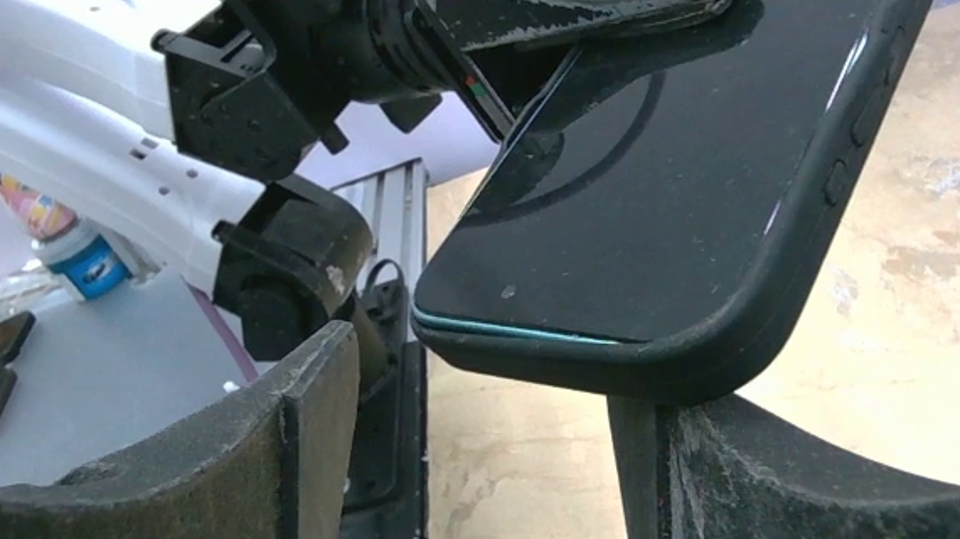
the black case located at 681,369 offset left or right (cm)	2.6 to the right
side offset the dark phone located at 615,280 (cm)	2.0 to the right
